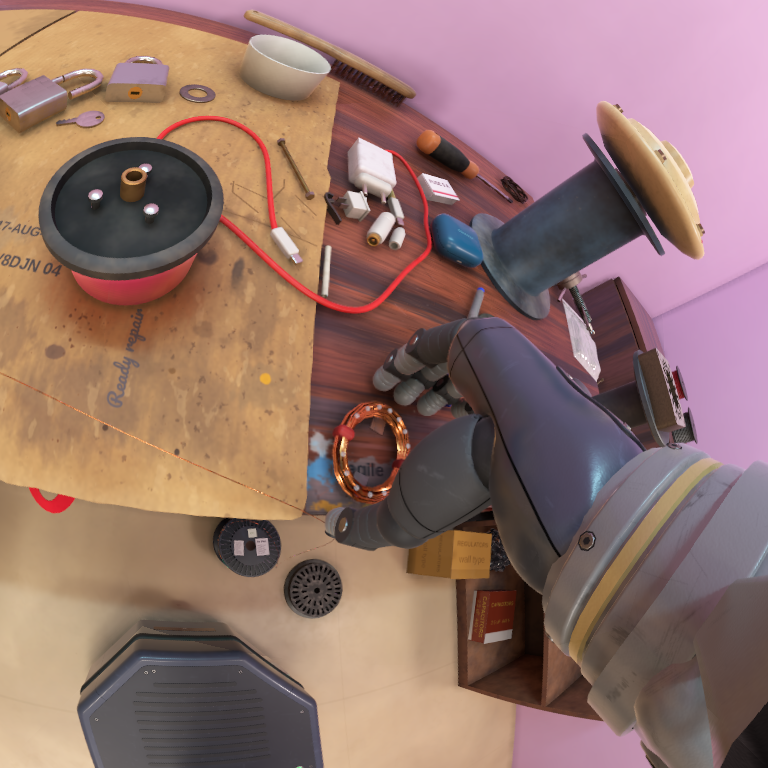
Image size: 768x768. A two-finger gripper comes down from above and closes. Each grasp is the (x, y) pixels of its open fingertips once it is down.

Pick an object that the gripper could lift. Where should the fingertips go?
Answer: [[97, 86], [176, 89]]

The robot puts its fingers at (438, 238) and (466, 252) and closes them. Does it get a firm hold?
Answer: No

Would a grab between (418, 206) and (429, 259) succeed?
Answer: No

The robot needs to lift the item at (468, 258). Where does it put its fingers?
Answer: [[424, 232], [479, 267]]

